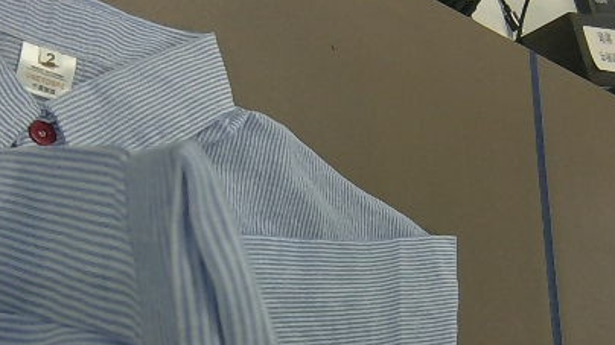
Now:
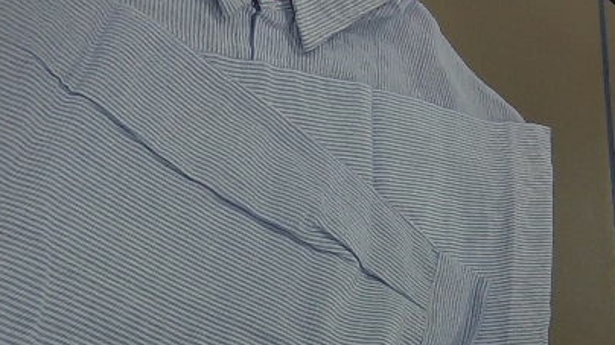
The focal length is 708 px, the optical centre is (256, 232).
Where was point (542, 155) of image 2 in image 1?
[444, 274]
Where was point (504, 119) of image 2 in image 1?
[393, 235]
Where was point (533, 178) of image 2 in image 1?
[431, 306]
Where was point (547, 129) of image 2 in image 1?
[452, 240]
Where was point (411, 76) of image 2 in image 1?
[259, 205]
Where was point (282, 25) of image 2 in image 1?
hidden
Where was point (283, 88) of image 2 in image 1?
hidden
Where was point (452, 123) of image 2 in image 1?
[316, 257]
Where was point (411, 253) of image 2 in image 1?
out of view
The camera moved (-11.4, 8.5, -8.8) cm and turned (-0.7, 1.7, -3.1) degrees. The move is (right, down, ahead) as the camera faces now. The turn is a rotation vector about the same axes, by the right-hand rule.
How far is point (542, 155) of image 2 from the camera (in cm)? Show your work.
Match in image 1: (444, 274)
Lens distortion: small
Corrected for the turn = (444, 274) rotated by (0.7, -1.7, 3.1) degrees = (419, 275)
Disparity in x = 419 − 542 = -123 px
Pixels from centre = 419 − 256 = 163 px
Depth = (focal length × move right − pixels from centre × move ahead) ÷ disparity = (708 × (-11.4) − 163 × (-8.8)) ÷ (-123) = (-8071.2 − (-1434.4)) ÷ (-123) = -6636.8 ÷ (-123) = 54.0 cm
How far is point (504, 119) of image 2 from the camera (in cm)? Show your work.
Match in image 1: (393, 235)
Lens distortion: small
Corrected for the turn = (393, 235) rotated by (0.7, -1.7, 3.1) degrees = (371, 233)
Disparity in x = 371 − 504 = -133 px
Pixels from centre = 371 − 256 = 115 px
Depth = (focal length × move right − pixels from centre × move ahead) ÷ disparity = (708 × (-11.4) − 115 × (-8.8)) ÷ (-133) = (-8071.2 − (-1012)) ÷ (-133) = -7059.2 ÷ (-133) = 53.1 cm
